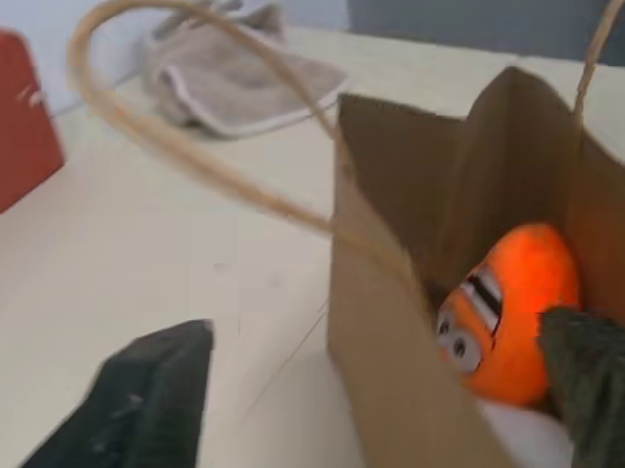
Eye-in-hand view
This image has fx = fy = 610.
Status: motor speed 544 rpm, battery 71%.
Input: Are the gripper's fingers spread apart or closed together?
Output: The gripper is open, with its fingers spread apart.
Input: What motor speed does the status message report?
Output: 544 rpm
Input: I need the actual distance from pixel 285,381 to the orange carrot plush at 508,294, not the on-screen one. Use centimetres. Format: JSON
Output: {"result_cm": 13.8}
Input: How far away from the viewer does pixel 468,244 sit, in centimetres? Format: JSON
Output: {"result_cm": 29.3}
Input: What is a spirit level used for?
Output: A spirit level is used to check whether a surface is perfectly horizontal or vertical.
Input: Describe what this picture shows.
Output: A gripper's dark fingers are around the side of a brown bag with a looped handle, which holds an orange toy with eyes, on a pale surface with a crumpled cloth and a red object behind.
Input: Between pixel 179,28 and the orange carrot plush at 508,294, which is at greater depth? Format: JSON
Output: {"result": "pixel 179,28"}
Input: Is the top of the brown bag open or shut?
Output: The top of the bag is open.
